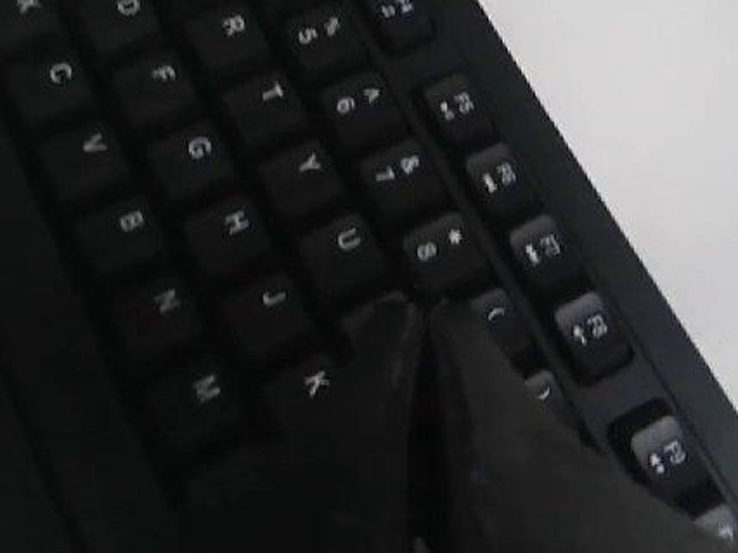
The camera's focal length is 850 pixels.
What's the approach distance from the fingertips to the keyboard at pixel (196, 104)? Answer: 7.8 centimeters
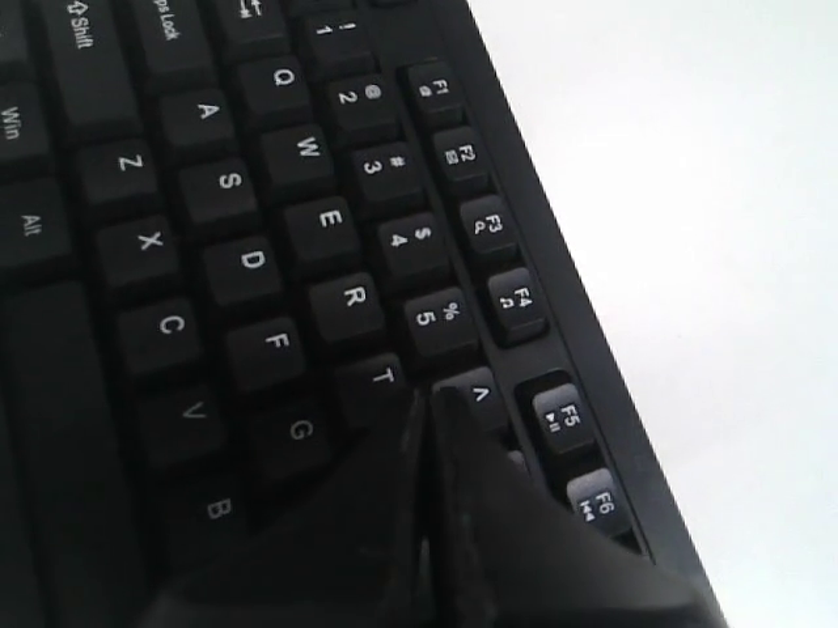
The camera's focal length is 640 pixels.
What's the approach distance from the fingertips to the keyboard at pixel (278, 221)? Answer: 4.0 centimeters
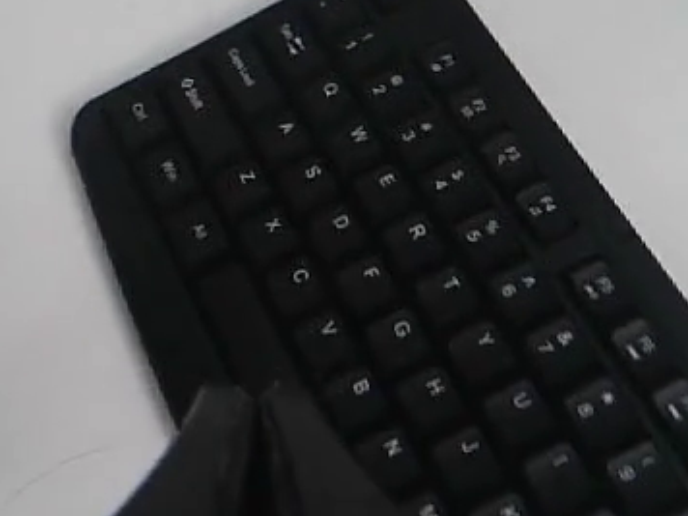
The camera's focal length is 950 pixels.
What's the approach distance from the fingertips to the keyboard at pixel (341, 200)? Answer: 18.2 centimeters
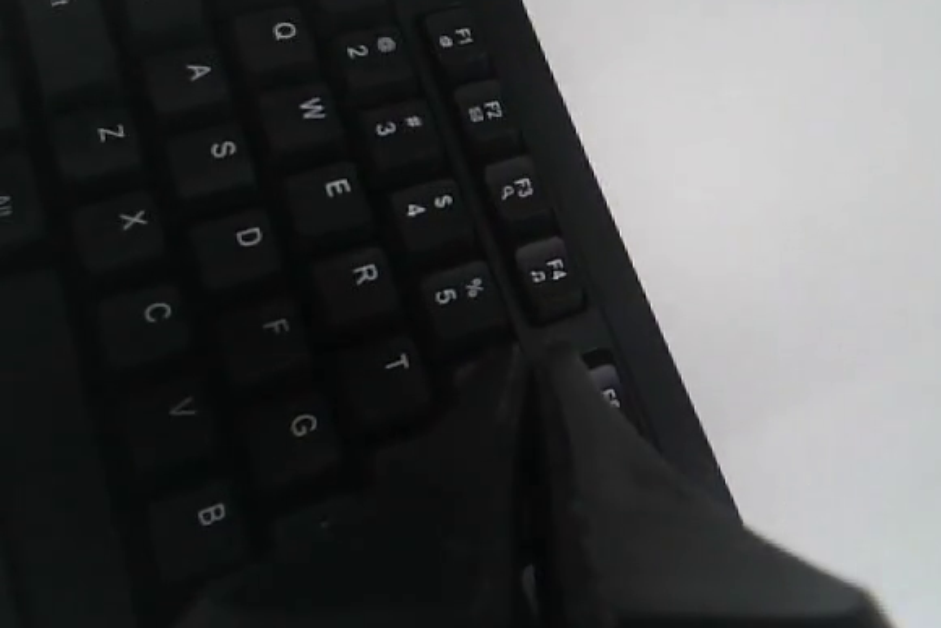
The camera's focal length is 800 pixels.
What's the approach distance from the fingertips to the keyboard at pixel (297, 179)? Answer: 5.4 centimeters
